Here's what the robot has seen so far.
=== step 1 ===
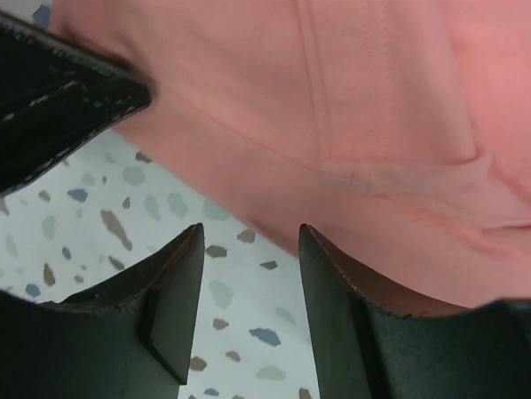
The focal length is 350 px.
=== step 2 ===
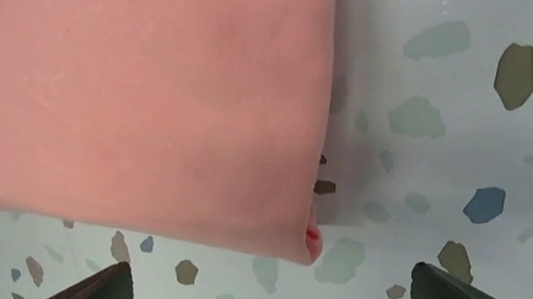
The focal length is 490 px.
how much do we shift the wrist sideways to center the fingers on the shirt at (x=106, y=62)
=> 62 mm left
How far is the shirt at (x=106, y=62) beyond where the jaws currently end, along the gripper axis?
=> 77 mm
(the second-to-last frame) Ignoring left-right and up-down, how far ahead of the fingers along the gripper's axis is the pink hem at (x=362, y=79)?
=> 37 mm
